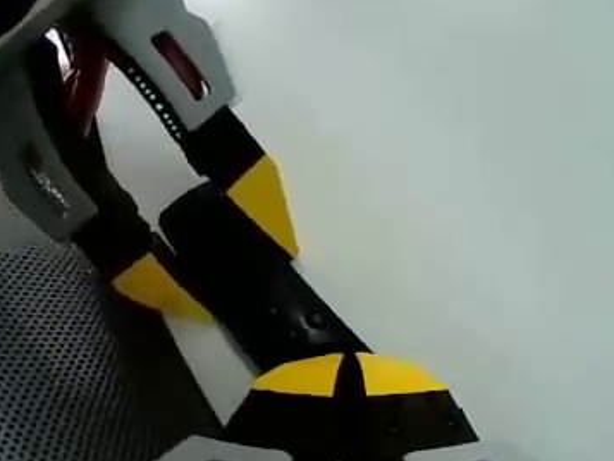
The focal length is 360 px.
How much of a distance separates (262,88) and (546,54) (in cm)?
19.3

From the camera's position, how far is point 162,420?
0.143 m

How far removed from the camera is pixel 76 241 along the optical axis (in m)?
0.125

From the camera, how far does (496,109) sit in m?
0.175

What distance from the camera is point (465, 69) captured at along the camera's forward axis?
189 millimetres

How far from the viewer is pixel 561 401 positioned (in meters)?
0.117

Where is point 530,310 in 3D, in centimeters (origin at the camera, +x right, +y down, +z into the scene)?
(9.7, 3.8, 13.5)

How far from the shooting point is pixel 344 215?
0.170 meters

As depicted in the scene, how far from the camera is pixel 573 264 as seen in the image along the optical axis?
137 mm

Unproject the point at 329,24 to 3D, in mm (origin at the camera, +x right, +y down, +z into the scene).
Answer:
(13, -143, 224)

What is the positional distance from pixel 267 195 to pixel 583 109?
193 mm

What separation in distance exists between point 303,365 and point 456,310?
7.6cm

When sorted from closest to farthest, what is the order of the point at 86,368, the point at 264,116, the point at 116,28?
the point at 116,28
the point at 86,368
the point at 264,116

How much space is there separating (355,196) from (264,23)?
16.3cm

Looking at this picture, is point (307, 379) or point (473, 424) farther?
point (473, 424)

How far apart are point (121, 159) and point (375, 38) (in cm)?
18.5

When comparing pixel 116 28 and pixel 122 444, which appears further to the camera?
pixel 122 444

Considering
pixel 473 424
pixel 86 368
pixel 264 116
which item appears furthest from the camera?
pixel 264 116

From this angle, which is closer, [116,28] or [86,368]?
[116,28]

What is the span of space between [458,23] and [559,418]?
0.813 ft

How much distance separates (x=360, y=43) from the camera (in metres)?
0.211

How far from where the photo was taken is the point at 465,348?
13.7cm

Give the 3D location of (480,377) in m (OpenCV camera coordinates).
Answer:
(0.070, 0.064, 0.131)
